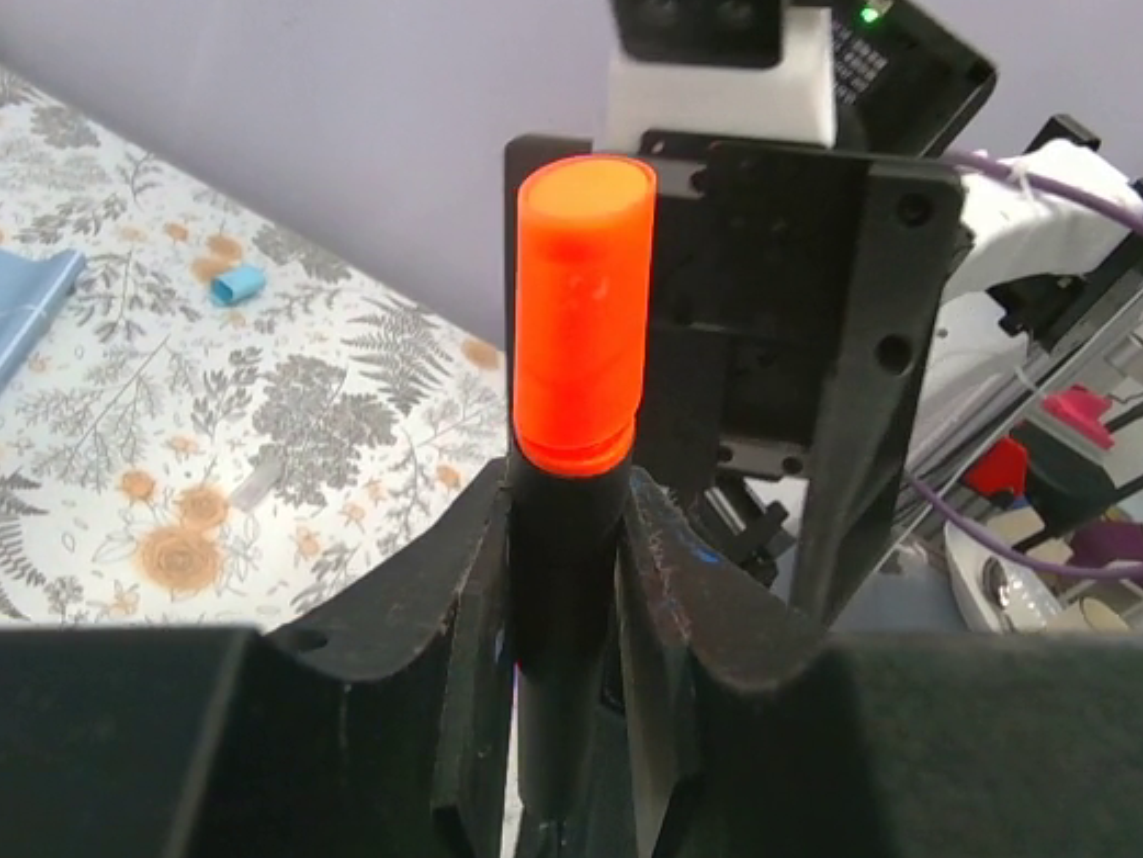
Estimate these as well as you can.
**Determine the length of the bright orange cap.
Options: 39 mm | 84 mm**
39 mm

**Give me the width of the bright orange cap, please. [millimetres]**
16 mm

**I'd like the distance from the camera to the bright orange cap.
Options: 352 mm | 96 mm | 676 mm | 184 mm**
96 mm

